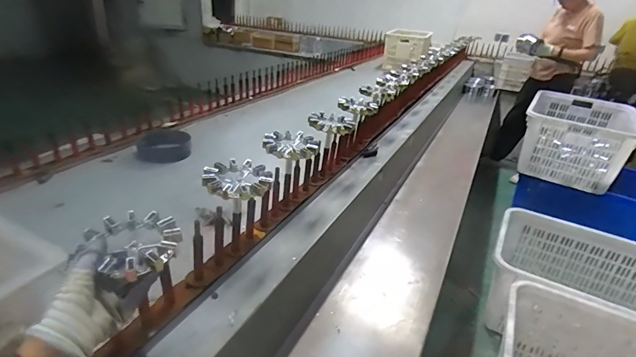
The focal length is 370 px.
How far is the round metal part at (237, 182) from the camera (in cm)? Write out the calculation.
Edges: (201, 177), (273, 181)
Physical size ≈ 13.8 cm
Apparent size = √((273 - 201)² + (181 - 177)²) = 72 px
Depth = focal length × physical size / apparent size = 370 × 13.8 / 72 = 70.9 cm
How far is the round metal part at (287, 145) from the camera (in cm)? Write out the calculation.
Edges: (262, 144), (319, 146)
Physical size ≈ 13.8 cm
Apparent size = √((319 - 262)² + (146 - 144)²) = 57 px
Depth = focal length × physical size / apparent size = 370 × 13.8 / 57 = 89.6 cm
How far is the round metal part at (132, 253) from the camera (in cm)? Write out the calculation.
Edges: (70, 254), (175, 254)
Physical size ≈ 14.5 cm
Apparent size = 175 - 70 = 105 px
Depth = focal length × physical size / apparent size = 370 × 14.5 / 105 = 51.1 cm
